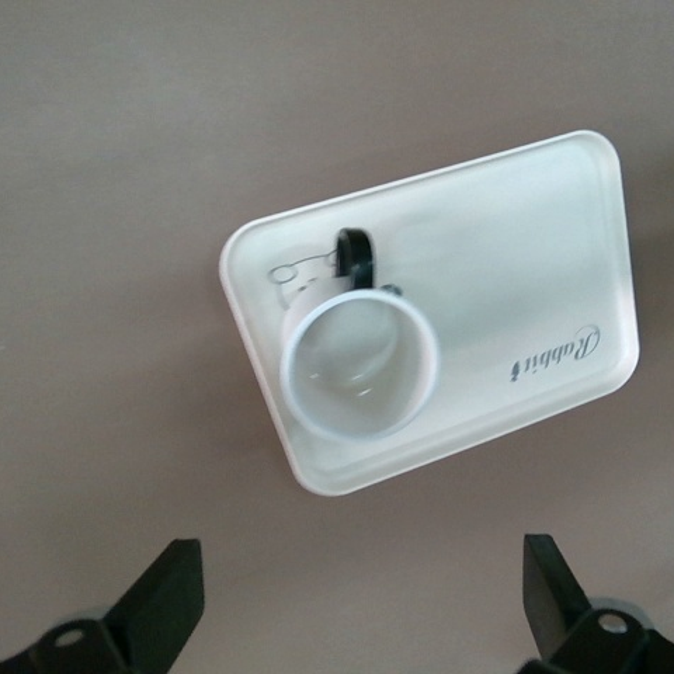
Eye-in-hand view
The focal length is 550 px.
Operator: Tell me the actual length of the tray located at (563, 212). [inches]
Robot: I make the tray located at (563, 212) about 12.4 inches.
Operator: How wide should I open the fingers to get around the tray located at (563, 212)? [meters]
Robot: Around 0.225 meters, I'd say.
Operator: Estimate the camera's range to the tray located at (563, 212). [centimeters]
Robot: The depth is 42.7 centimeters.
